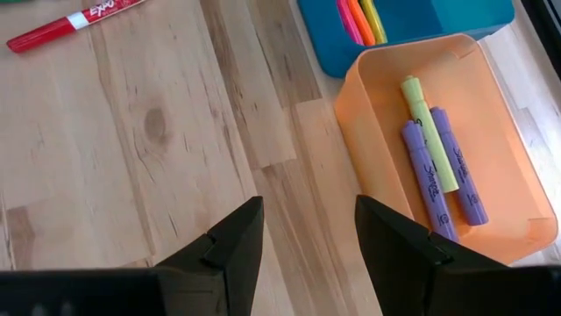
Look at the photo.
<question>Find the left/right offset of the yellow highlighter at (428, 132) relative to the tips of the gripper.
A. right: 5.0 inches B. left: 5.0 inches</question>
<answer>A</answer>
